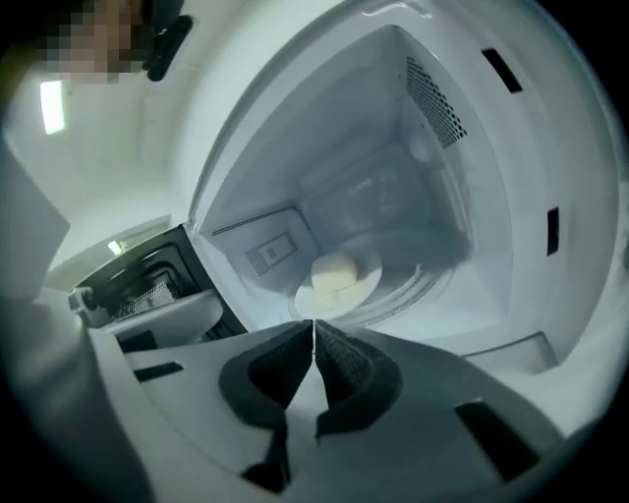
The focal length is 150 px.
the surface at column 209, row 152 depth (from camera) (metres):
0.100
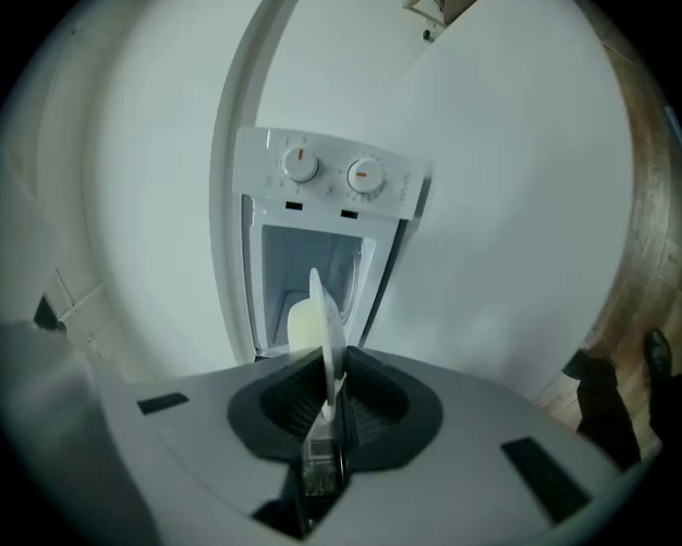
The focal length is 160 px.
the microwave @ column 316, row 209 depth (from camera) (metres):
0.215
